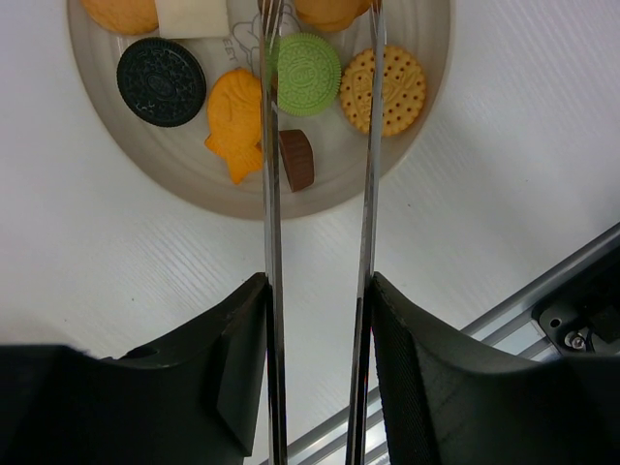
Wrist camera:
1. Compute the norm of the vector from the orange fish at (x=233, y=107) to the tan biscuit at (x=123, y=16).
70 millimeters
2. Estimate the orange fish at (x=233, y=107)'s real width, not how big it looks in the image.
28 millimeters
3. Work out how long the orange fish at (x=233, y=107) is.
63 millimeters
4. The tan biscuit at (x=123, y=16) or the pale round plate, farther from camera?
the pale round plate
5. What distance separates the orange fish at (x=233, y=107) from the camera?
205 millimeters
